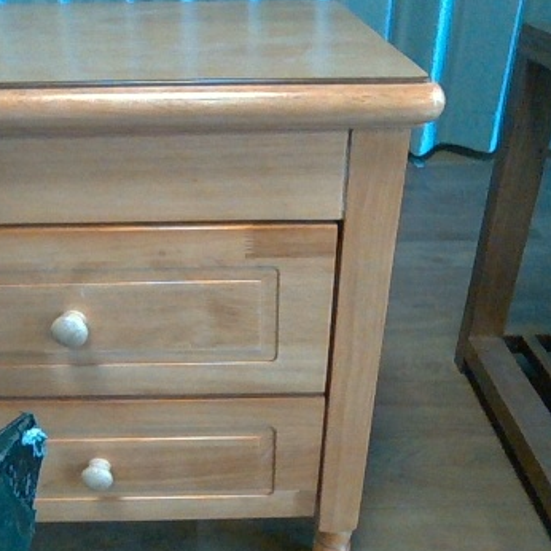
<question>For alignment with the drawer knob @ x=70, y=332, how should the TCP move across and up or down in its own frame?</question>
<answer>left 0.123 meters, down 0.176 meters</answer>
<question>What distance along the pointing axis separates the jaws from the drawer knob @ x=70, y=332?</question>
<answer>about 0.287 meters</answer>
